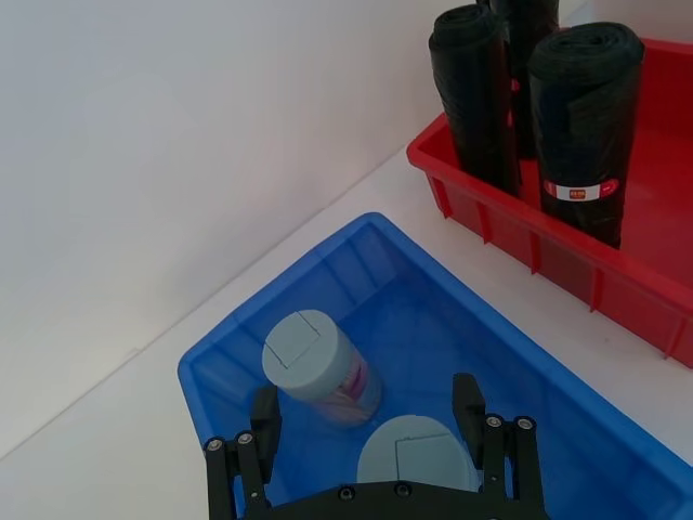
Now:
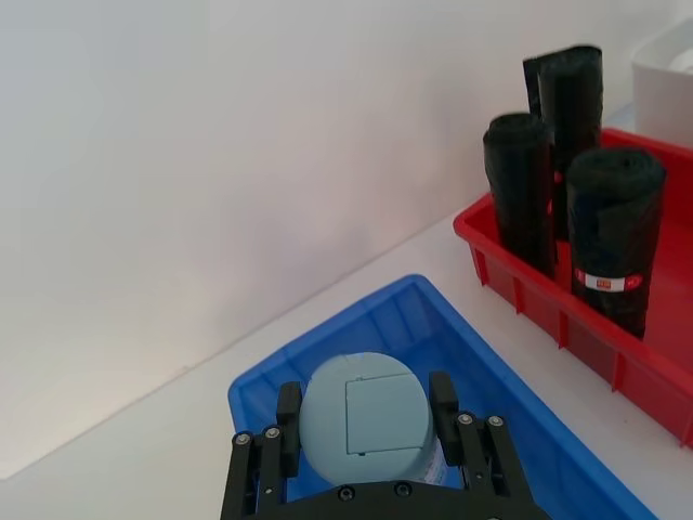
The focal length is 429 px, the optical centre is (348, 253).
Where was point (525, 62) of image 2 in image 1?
out of view
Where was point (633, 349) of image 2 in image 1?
[615, 263]
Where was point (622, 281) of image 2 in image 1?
[597, 188]
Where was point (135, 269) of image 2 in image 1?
[51, 247]
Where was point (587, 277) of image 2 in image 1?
[558, 189]
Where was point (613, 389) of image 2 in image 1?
[591, 309]
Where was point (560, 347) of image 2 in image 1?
[533, 272]
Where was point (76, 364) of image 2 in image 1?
[3, 364]
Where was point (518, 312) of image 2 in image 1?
[485, 242]
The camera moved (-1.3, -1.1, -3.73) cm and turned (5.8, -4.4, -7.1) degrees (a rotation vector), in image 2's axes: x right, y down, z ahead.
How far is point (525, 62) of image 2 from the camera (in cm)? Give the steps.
In image 1: out of view, so can't triangulate
Estimated depth ≈ 35.3 cm
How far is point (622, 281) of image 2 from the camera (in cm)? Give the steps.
In image 1: (597, 188)
Lens distortion: small
Corrected for the turn = (597, 188) rotated by (-5.8, 4.4, 7.1) degrees = (645, 264)
Shift in x = 645 - 622 = 23 px
Pixels from centre = 645 - 348 = 297 px
Depth = (focal length · move right - pixels from centre · move ahead) / shift = (429 · (-1.3) - 297 · (-3.73)) / 23 = (-557.7 - (-1107.81)) / 23 = 550.11 / 23 = 23.9 cm
